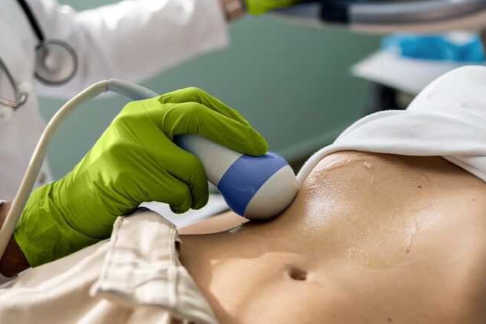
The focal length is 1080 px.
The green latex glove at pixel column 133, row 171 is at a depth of 75.3cm.
